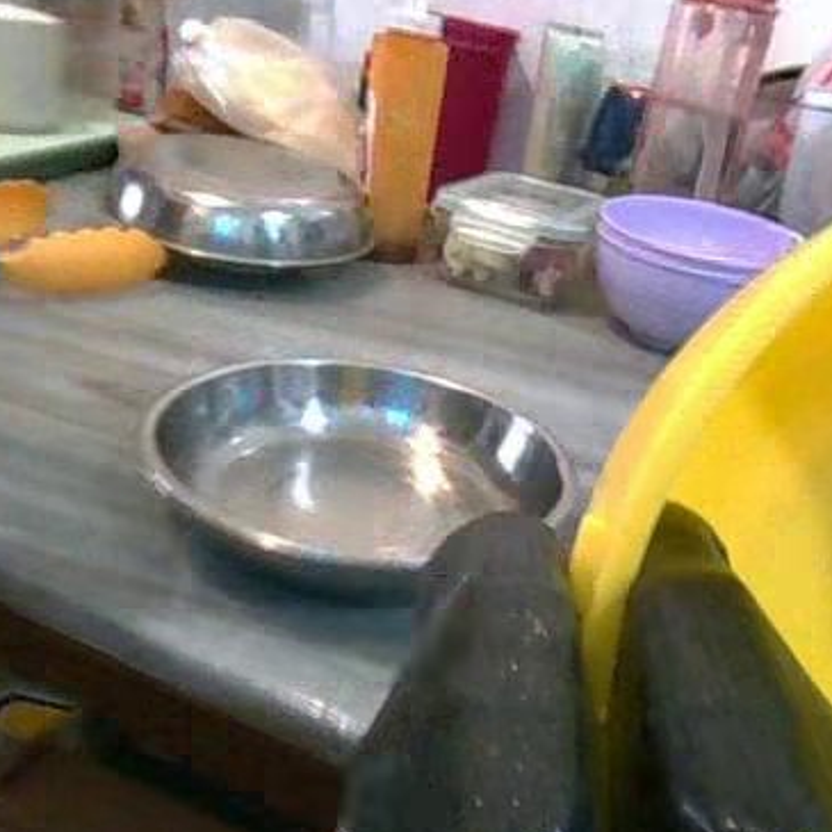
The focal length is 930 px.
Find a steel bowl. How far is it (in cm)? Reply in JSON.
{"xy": [333, 470], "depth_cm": 39.4}
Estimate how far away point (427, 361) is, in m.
0.548
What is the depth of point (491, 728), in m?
0.060
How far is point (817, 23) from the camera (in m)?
0.765
